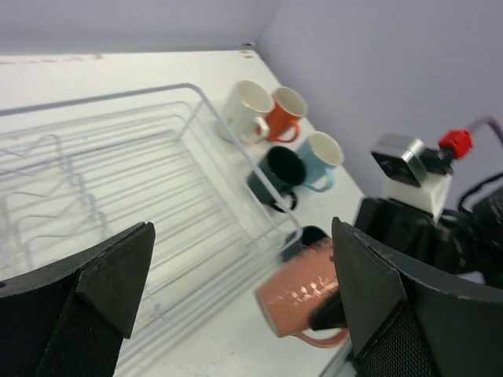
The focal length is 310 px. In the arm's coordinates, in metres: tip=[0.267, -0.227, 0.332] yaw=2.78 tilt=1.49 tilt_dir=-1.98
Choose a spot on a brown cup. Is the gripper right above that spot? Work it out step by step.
Brown cup: pixel (295, 290)
Spot straight below the gripper: (131, 347)
Error right in the image ≈ 0.093 m
Error up in the image ≈ 0.016 m
Image right, in the arm's axes = (cos(yaw), sin(yaw)) = (cos(2.78), sin(2.78)) = (-0.935, 0.354)
Image up, in the arm's axes = (-sin(yaw), cos(yaw)) = (-0.354, -0.935)
Move = error right × image right + error up × image up = 0.093 × (-0.935, 0.354) + 0.016 × (-0.354, -0.935) = (-0.093, 0.018) m
New position = tip + move = (0.267, -0.227) + (-0.093, 0.018) = (0.174, -0.209) m
Length of the move = √((-0.093)² + 0.018²) = 0.095 m
Lined up (within 0.02 m)? 0.095 ≥ 0.02, so no
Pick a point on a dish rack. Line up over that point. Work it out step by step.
Dish rack: pixel (95, 166)
Spot straight below the gripper: (131, 347)
Error right in the image ≈ -0.110 m
Error up in the image ≈ 0.245 m
Image right, in the arm's axes = (cos(yaw), sin(yaw)) = (cos(2.78), sin(2.78)) = (-0.935, 0.354)
Image up, in the arm's axes = (-sin(yaw), cos(yaw)) = (-0.354, -0.935)
Move = error right × image right + error up × image up = -0.110 × (-0.935, 0.354) + 0.245 × (-0.354, -0.935) = (0.016, -0.268) m
New position = tip + move = (0.267, -0.227) + (0.016, -0.268) = (0.283, -0.495) m
Length of the move = √(0.016² + (-0.268)²) = 0.268 m
Lined up to begin with (within 0.02 m)? 0.268 ≥ 0.02, so no
